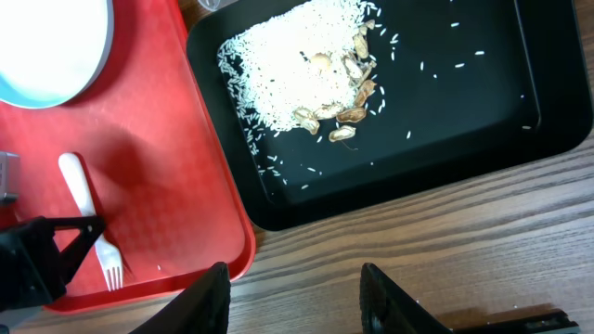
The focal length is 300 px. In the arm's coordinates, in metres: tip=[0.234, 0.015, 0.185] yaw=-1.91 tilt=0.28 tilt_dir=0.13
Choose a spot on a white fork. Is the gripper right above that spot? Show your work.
White fork: at (71, 166)
Where the gripper would land: (321, 167)
Gap right in the image ≈ -0.267 m
Gap up in the image ≈ -0.006 m
Image right, in the arm's axes = (cos(yaw), sin(yaw)) = (cos(-1.91), sin(-1.91)) = (-0.333, -0.943)
Image up, in the arm's axes = (-sin(yaw), cos(yaw)) = (0.943, -0.333)
Move = gap right × image right + gap up × image up = -0.267 × (-0.333, -0.943) + (-0.006) × (0.943, -0.333) = (0.083, 0.254) m
Target = tip + move = (0.234, 0.015) + (0.083, 0.254) = (0.317, 0.269) m
Distance to move = √(0.083² + 0.254²) = 0.267 m
Lined up (within 0.02 m)? 0.267 ≥ 0.02, so no
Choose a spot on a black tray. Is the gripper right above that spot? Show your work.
Black tray: at (484, 130)
Where the gripper would land: (321, 167)
Gap right in the image ≈ 0.138 m
Gap up in the image ≈ 0.036 m
Image right, in the arm's axes = (cos(yaw), sin(yaw)) = (cos(-1.91), sin(-1.91)) = (-0.333, -0.943)
Image up, in the arm's axes = (-sin(yaw), cos(yaw)) = (0.943, -0.333)
Move = gap right × image right + gap up × image up = 0.138 × (-0.333, -0.943) + 0.036 × (0.943, -0.333) = (-0.012, -0.142) m
Target = tip + move = (0.234, 0.015) + (-0.012, -0.142) = (0.222, -0.127) m
Distance to move = √((-0.012)² + (-0.142)²) = 0.143 m
Lined up (within 0.02 m)? 0.143 ≥ 0.02, so no
